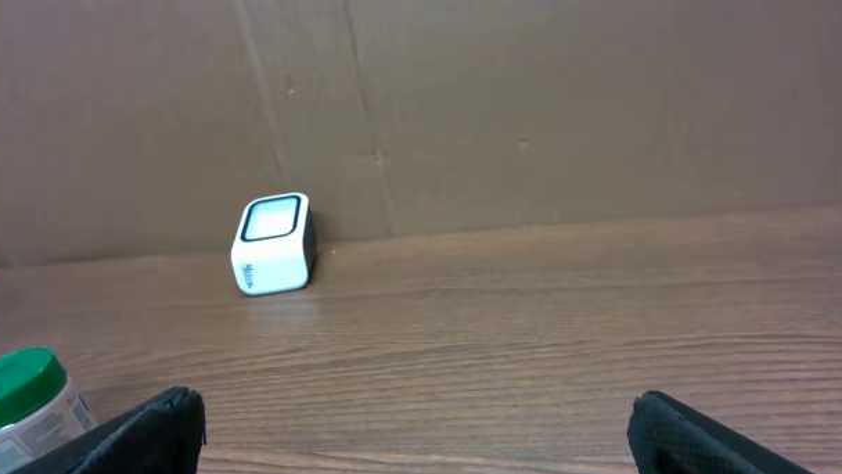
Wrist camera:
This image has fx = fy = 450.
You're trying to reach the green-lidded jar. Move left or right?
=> The answer is left.
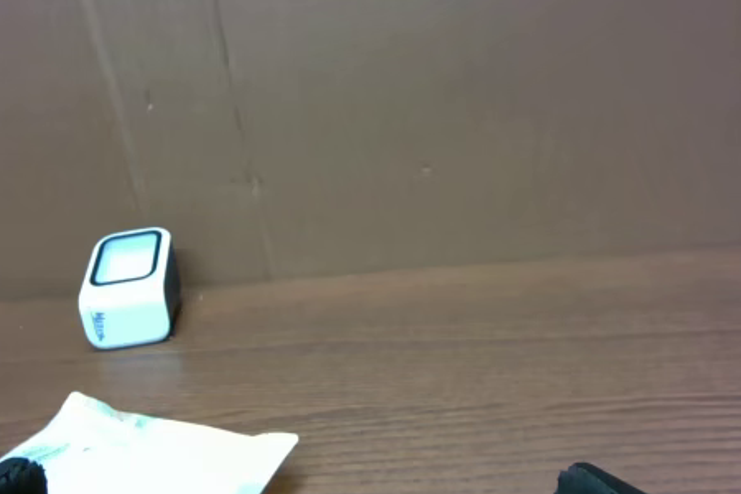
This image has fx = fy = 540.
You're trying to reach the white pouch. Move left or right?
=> The answer is left.
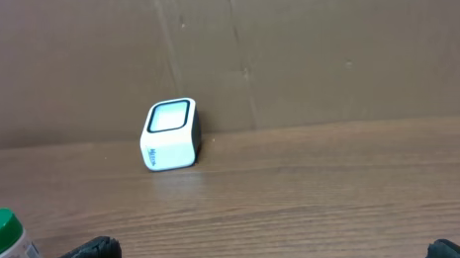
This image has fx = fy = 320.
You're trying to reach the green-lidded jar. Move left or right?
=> The answer is left.
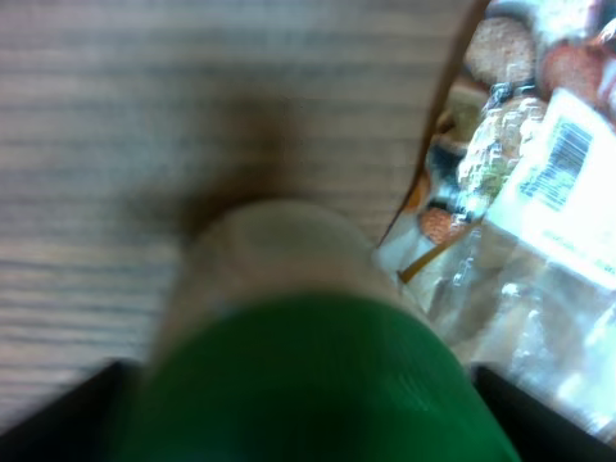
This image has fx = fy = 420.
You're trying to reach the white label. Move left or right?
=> The answer is right.
